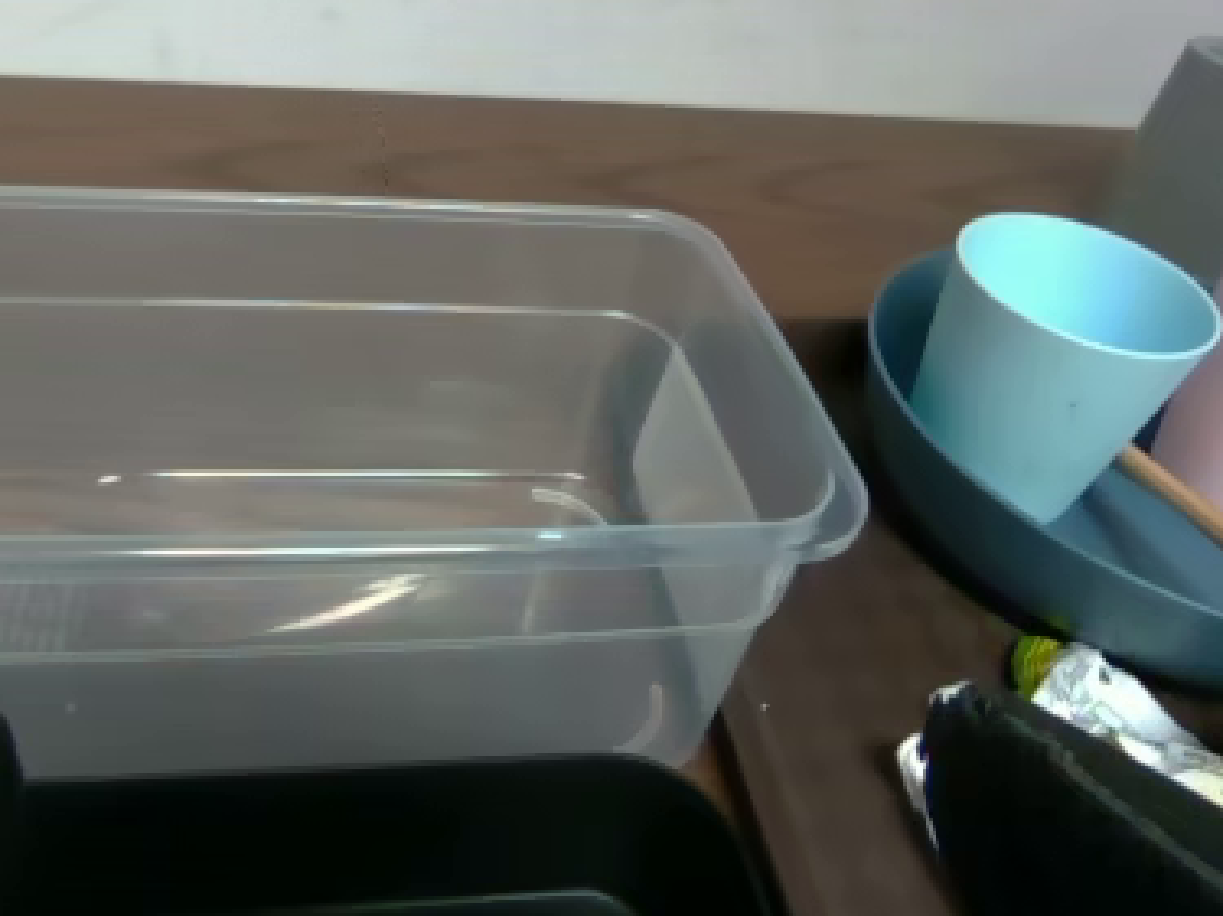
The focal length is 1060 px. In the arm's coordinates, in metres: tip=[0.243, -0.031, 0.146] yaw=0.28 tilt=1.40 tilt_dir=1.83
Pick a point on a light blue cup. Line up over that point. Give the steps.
Light blue cup: at (1019, 350)
Where the gripper would land: below the image
Gap right in the image ≈ 0.168 m
Gap up in the image ≈ 0.193 m
Image right, in the arm's axes = (cos(yaw), sin(yaw)) = (cos(0.28), sin(0.28)) = (0.961, 0.276)
Image up, in the arm's axes = (-sin(yaw), cos(yaw)) = (-0.276, 0.961)
Move = gap right × image right + gap up × image up = 0.168 × (0.961, 0.276) + 0.193 × (-0.276, 0.961) = (0.108, 0.232) m
Goal = tip + move = (0.243, -0.031) + (0.108, 0.232) = (0.351, 0.201) m
Distance to move = √(0.108² + 0.232²) = 0.256 m
Lined up before the move (within 0.02 m)? 0.256 ≥ 0.02, so no
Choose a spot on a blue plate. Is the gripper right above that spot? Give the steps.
Blue plate: at (1185, 614)
Where the gripper would land: below the image
Gap right in the image ≈ 0.204 m
Gap up in the image ≈ 0.130 m
Image right, in the arm's axes = (cos(yaw), sin(yaw)) = (cos(0.28), sin(0.28)) = (0.961, 0.276)
Image up, in the arm's axes = (-sin(yaw), cos(yaw)) = (-0.276, 0.961)
Move = gap right × image right + gap up × image up = 0.204 × (0.961, 0.276) + 0.130 × (-0.276, 0.961) = (0.160, 0.181) m
Goal = tip + move = (0.243, -0.031) + (0.160, 0.181) = (0.403, 0.150) m
Distance to move = √(0.160² + 0.181²) = 0.242 m
Lined up (within 0.02 m)? 0.242 ≥ 0.02, so no
